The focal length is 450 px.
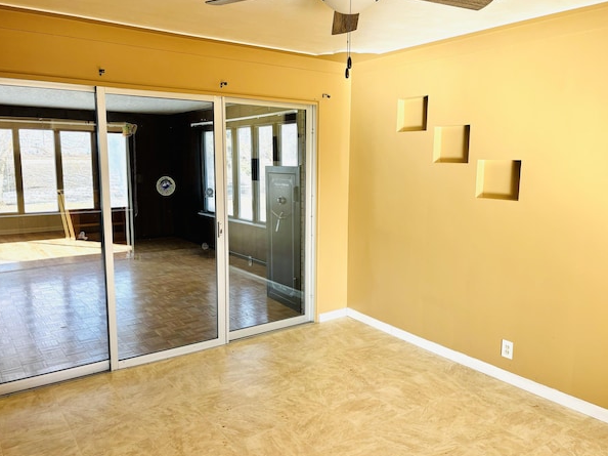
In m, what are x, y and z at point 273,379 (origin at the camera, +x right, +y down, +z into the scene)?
(-0.22, 1.09, 3.23)

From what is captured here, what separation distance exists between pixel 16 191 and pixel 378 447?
2.99 meters

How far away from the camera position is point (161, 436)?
2560 millimetres

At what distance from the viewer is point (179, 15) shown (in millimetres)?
2785

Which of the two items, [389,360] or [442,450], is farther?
[389,360]

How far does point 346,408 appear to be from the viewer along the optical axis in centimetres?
287

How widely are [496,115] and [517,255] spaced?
0.98m

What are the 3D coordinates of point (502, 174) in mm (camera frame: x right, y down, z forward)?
(1410, -379, 3173)

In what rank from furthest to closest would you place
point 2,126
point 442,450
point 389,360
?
1. point 389,360
2. point 2,126
3. point 442,450

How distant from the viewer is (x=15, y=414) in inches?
108

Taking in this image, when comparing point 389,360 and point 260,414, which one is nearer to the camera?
point 260,414

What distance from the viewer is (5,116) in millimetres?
2987

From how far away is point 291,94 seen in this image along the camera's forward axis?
392 cm

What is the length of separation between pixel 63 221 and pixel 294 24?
2.26m

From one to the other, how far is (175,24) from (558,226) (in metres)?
2.81

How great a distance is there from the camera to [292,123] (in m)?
4.12

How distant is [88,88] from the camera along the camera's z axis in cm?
304

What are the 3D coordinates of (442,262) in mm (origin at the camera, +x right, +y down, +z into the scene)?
(1101, 276, 3543)

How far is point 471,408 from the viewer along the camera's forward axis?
2.86m

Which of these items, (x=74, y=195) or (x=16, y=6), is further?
(x=74, y=195)

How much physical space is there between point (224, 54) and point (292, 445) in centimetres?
282

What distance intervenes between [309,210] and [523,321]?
204 cm

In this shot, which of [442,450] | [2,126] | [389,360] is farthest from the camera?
[389,360]
